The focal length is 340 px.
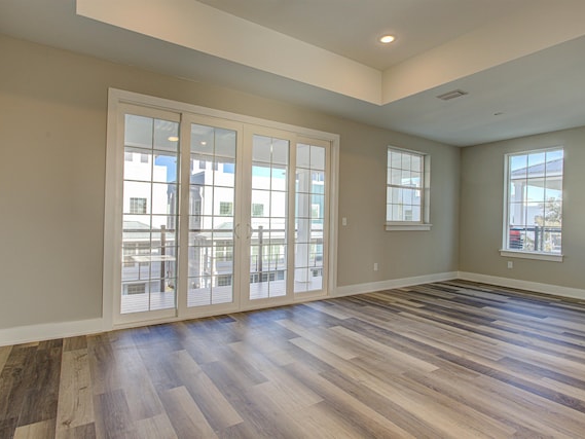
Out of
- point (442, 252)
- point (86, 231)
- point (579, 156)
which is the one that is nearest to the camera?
point (86, 231)

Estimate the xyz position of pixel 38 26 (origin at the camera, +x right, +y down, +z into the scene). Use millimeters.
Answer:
(-2064, -1572, 2759)

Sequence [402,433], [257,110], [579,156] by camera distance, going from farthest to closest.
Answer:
[579,156] → [257,110] → [402,433]

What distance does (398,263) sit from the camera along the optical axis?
581 centimetres

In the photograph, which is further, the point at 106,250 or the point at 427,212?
the point at 427,212

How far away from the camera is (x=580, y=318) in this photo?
4097 mm

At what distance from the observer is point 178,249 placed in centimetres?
373

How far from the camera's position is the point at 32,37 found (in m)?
2.93

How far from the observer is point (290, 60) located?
3.61 metres

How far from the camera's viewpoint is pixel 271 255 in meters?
4.45

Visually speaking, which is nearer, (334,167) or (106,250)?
(106,250)

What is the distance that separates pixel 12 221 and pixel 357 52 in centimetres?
383

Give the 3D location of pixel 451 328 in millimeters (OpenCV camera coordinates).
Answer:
(1698, 1161, 3611)

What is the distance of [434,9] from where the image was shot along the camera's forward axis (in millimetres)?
3037

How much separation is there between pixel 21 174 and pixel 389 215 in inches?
194

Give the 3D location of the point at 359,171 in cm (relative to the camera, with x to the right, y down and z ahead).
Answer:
(104, -75, 525)

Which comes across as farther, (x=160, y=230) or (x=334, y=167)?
(x=334, y=167)

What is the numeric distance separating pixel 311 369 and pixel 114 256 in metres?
2.19

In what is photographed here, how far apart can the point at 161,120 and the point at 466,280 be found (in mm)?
6117

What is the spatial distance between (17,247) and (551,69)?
522 cm

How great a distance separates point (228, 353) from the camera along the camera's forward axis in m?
2.84

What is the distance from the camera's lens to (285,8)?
308 centimetres

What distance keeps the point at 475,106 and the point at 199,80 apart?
3.48 metres
